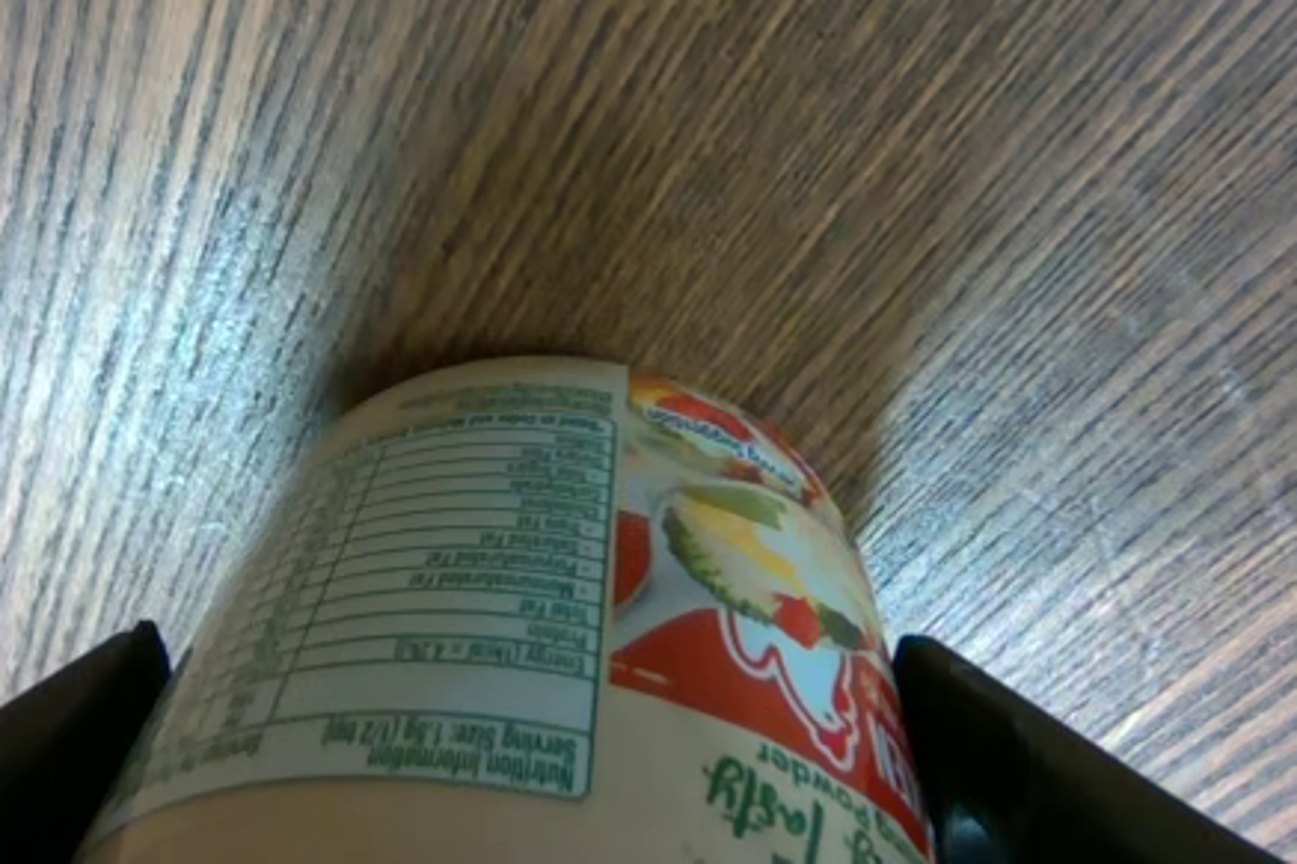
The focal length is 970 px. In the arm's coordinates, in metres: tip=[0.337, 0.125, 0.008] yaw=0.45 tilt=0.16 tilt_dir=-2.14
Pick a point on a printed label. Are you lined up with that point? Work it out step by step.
Printed label: pixel (535, 583)
Where the gripper would land: (548, 540)
Gap right in the picture: about 0.003 m
Gap up in the picture: about 0.026 m (measured parallel to the ground, though from here the point appears below the landing spot)
Picture right, in the arm's axes = (cos(yaw), sin(yaw)) = (cos(0.45), sin(0.45)) = (0.900, 0.435)
Picture up, in the arm's axes = (-sin(yaw), cos(yaw)) = (-0.435, 0.900)
Move = gap right * picture right + gap up * picture up = 0.003 * (0.900, 0.435) + 0.026 * (-0.435, 0.900) = (-0.009, 0.025) m
Goal = tip + move = (0.337, 0.125) + (-0.009, 0.025) = (0.328, 0.150) m
Distance to move = sqrt((-0.009)^2 + 0.025^2) = 0.027 m
Lined up (within 0.02 m)? 0.027 >= 0.02, so no
